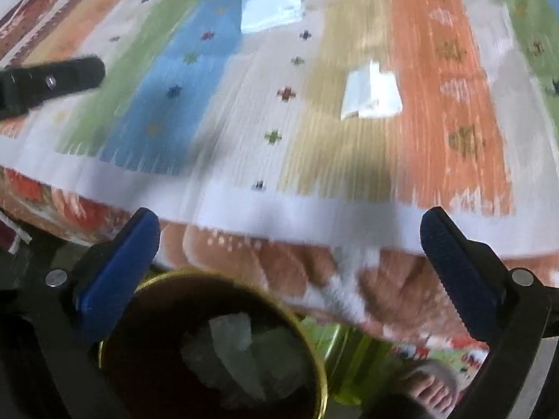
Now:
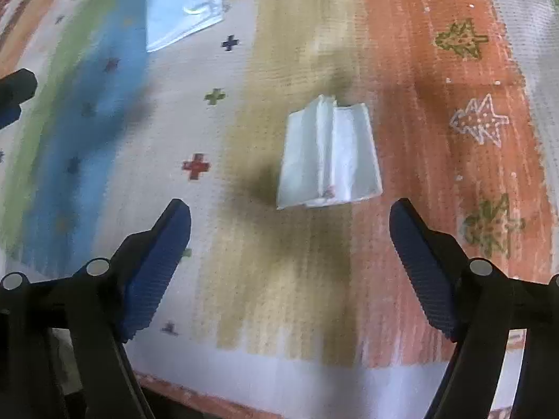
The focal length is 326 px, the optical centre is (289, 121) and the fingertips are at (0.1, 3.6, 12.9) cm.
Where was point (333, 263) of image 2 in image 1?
[375, 145]
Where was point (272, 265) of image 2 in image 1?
[336, 146]
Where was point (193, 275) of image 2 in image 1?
[282, 150]
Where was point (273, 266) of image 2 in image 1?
[337, 146]
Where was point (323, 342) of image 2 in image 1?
[369, 187]
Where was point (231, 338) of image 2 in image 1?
[307, 187]
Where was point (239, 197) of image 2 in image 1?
[316, 111]
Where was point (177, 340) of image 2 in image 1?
[263, 193]
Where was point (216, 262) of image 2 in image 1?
[298, 143]
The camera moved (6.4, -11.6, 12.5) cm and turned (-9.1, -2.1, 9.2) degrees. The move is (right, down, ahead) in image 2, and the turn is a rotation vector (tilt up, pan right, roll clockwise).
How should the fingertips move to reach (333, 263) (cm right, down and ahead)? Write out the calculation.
Same point in image 1: (375, 145)
Lens distortion: significant, but it mostly cancels in the depth
With the camera's turn undone = (375, 145) rotated by (9.1, 2.1, -9.2) degrees = (387, 78)
Disparity in y = 78 − 263 = -185 px
Pixels from centre = 78 − 121 = -43 px
Depth = (focal length × move down − pixels from centre × move ahead) ÷ disparity = (326 × (-11.6) − (-43) × 12.5) ÷ (-185) = (-3781.6 − (-537.5)) ÷ (-185) = -3244.1 ÷ (-185) = 17.5 cm
Right of the camera ≈ 2.6 cm
Down from the camera ≈ 8.2 cm
Offset = (right, down, depth) − fingertips = (2.6, 8.2, 17.5) − (0.1, 3.6, 12.9) = (2.5, 4.6, 4.6) cm
Between the fingers? no
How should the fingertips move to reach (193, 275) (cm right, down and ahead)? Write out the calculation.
Same point in image 1: (282, 150)
Lens distortion: too large to triangulate
Depth ≈ 17.9 cm
Right of the camera ≈ -5.9 cm
Down from the camera ≈ 9.5 cm
Offset = (right, down, depth) − fingertips = (-5.9, 9.5, 17.9) − (0.1, 3.6, 12.9) = (-6.0, 5.9, 5.0) cm
Between the fingers? no
